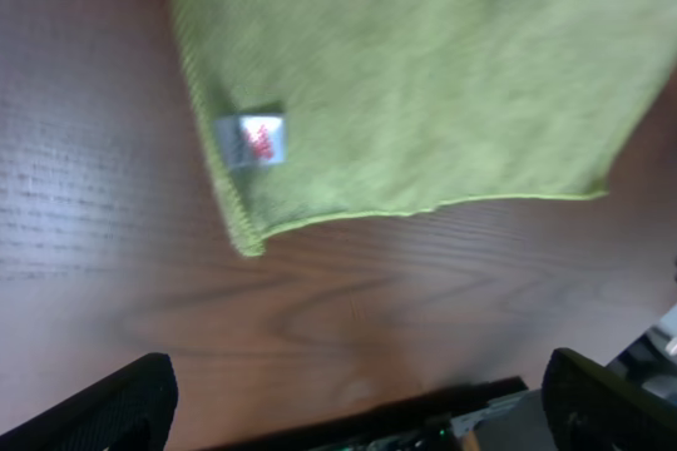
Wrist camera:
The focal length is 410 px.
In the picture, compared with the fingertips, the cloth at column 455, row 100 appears higher.
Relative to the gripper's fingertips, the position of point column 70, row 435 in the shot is lower.
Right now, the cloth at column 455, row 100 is 157 mm from the gripper tips.
